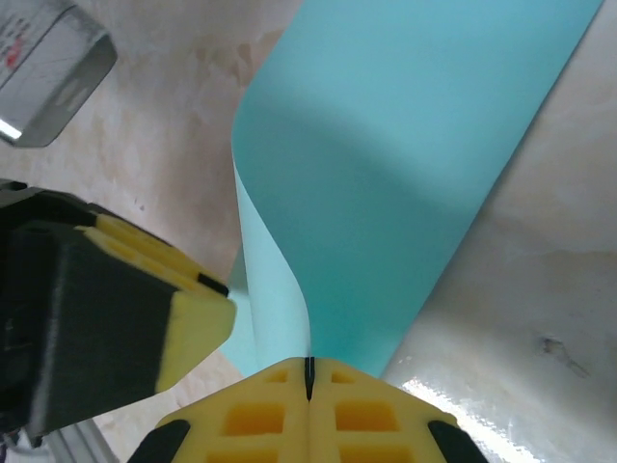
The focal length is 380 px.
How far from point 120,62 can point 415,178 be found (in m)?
0.241

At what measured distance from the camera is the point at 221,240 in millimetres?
196

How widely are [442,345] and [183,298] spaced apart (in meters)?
0.086

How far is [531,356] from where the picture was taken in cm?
10.9

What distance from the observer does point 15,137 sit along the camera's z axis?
0.346 feet

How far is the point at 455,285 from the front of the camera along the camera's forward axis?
4.84 inches

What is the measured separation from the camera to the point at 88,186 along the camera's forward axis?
0.976 ft

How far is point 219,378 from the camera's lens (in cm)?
19.7

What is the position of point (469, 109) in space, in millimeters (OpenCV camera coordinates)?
(51, -40, 121)

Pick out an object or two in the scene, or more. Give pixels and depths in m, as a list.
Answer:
- bench (540, 290): 0.108 m
- sheet (404, 146): 0.134 m

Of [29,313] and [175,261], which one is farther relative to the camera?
[175,261]

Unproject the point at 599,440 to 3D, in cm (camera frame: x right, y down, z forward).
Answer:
(7.7, 5.4, 10.0)

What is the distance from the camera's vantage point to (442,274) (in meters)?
0.126

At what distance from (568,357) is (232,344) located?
14.2 cm

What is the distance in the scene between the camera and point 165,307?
120mm

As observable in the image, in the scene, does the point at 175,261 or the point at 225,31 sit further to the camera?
the point at 225,31

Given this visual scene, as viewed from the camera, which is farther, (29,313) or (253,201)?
(253,201)

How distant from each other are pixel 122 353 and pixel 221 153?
113mm
